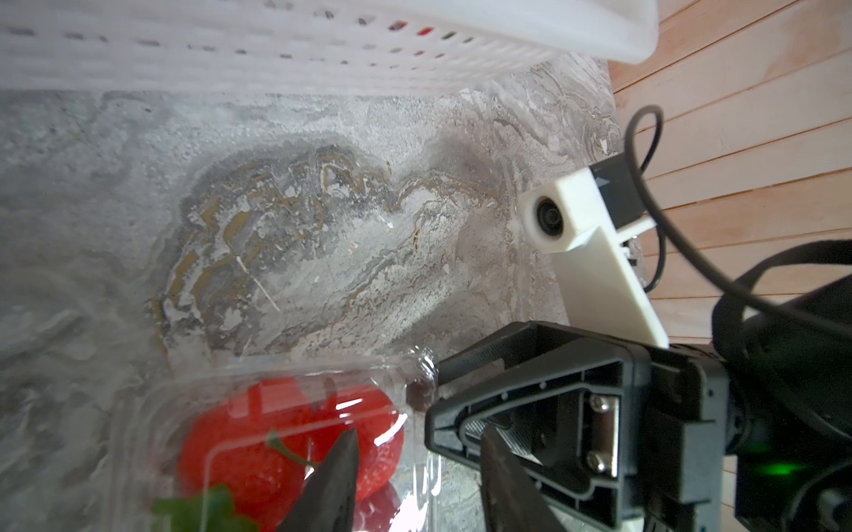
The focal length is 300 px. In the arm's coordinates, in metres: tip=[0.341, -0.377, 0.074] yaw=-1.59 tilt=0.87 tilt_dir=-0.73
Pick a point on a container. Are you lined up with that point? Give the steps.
Container: at (184, 427)
Where the gripper would land if lowered straight down: (343, 403)
Offset right in the picture ~ -0.059 m
Offset up in the picture ~ 0.001 m
Picture right, in the arm's axes = (cos(yaw), sin(yaw)) = (cos(-1.59), sin(-1.59)) = (-0.019, -1.000)
Picture up, in the arm's axes = (-sin(yaw), cos(yaw)) = (1.000, -0.019)
Move = offset right * picture right + offset up * picture up = -0.059 * (-0.019, -1.000) + 0.001 * (1.000, -0.019) = (0.002, 0.059) m
Goal = tip + move = (0.341, -0.377) + (0.002, 0.059) = (0.343, -0.318) m
Distance to move = sqrt(0.002**2 + 0.059**2) = 0.059 m
Lined up (within 0.02 m)? 0.059 >= 0.02, so no
